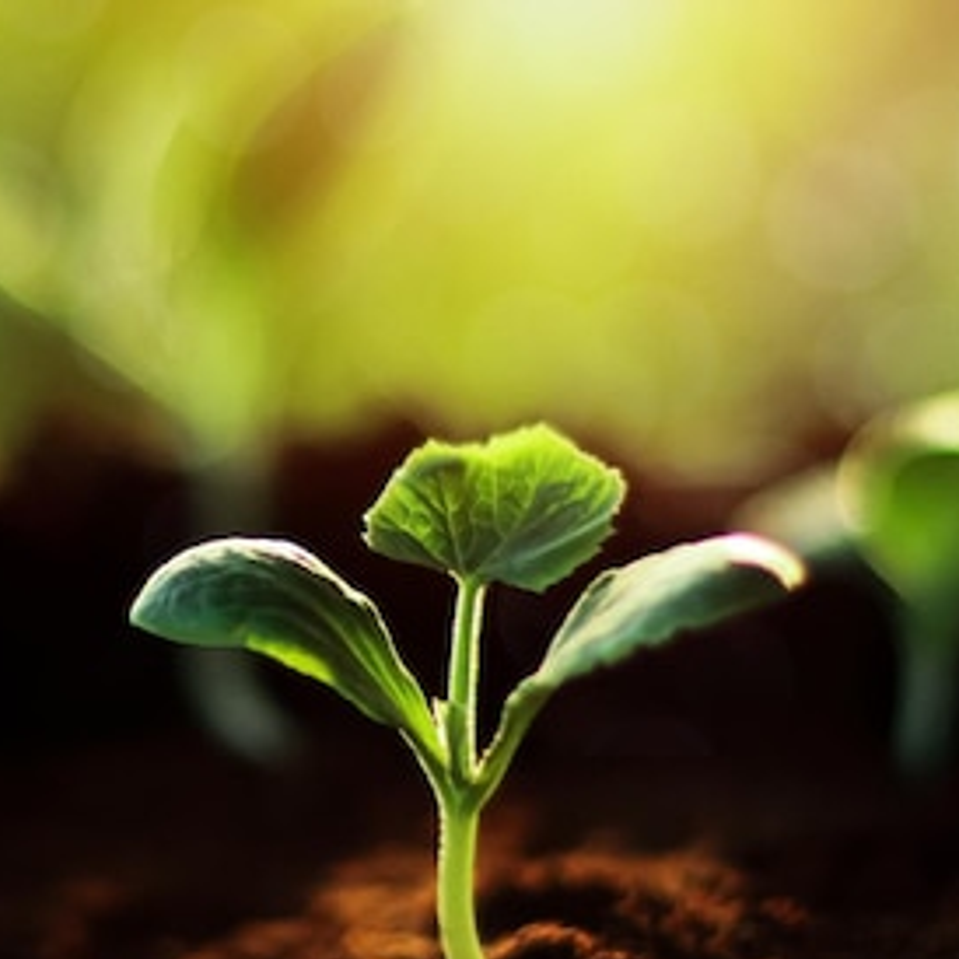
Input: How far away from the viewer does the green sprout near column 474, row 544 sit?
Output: 35.7 cm.
